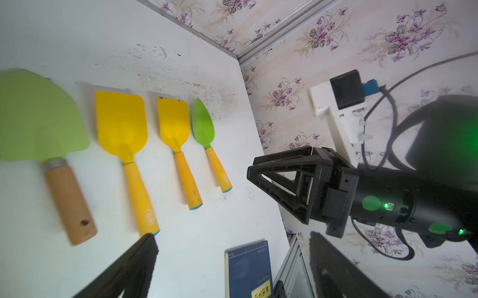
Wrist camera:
Input: Listing them left to right as the camera sees them, which should I name first, the wooden handle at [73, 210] or the green blade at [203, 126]?
1) the wooden handle
2) the green blade
Output: 1
Input: If two balls were rolled at equal speed straight from the camera, one to the green blade and one to the wooden handle, which object would be hit first, the wooden handle or the green blade?
1) the green blade
2) the wooden handle
Output: 2
Input: With y measured upward from the image's bottom edge, is the y of the wooden handle greater than the y of the green blade?
1) no
2) yes
Output: 1
Input: Going left to right through the image, is the green blade the first of the wooden handle and the green blade you would count?
1) yes
2) no
Output: 2
Input: Suppose a person claims the green blade is closer to the lens than the wooden handle. Is that person right or wrong?
1) wrong
2) right
Output: 1
